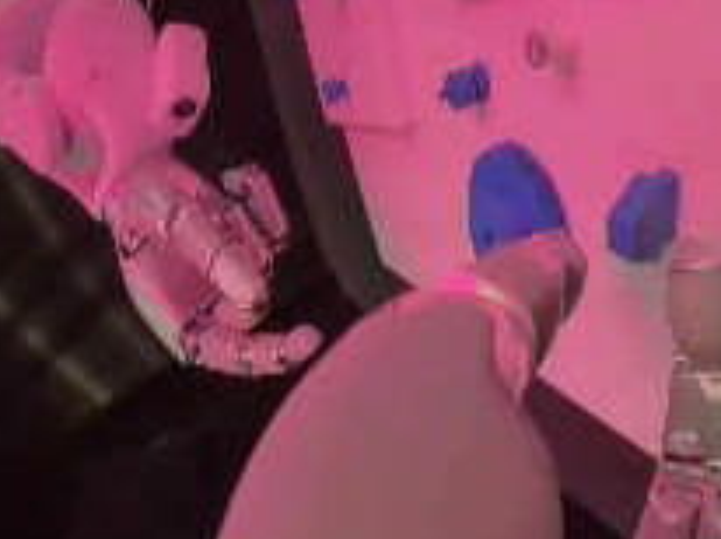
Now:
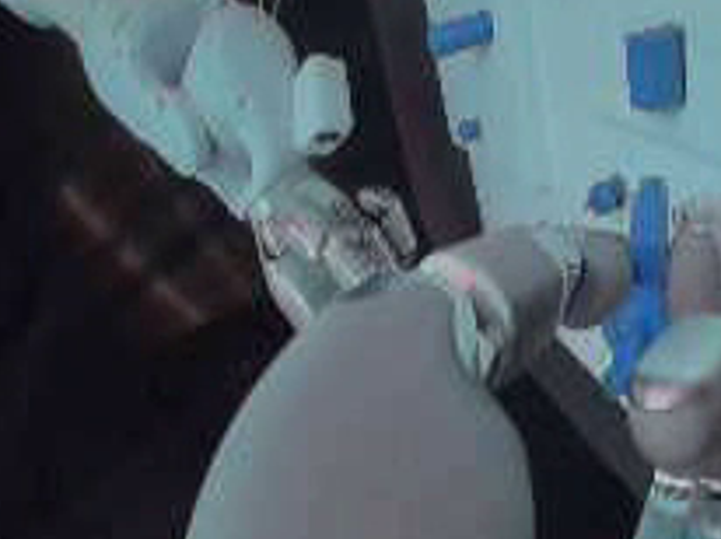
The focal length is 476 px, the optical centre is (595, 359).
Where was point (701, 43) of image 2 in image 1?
out of view
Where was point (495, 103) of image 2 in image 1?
[358, 45]
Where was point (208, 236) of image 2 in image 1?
[109, 304]
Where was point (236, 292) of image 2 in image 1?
[141, 361]
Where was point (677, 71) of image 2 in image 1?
out of view
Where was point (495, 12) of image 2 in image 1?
out of view
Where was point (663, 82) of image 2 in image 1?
out of view
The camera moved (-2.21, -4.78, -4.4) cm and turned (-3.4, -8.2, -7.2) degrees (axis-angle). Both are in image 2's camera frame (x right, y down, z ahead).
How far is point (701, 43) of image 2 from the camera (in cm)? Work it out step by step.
Same point in image 1: out of view, so can't triangulate
Depth ≈ 14.8 cm
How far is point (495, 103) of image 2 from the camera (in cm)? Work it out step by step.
Same point in image 1: (358, 45)
Lens distortion: too large to triangulate
Depth ≈ 30.4 cm
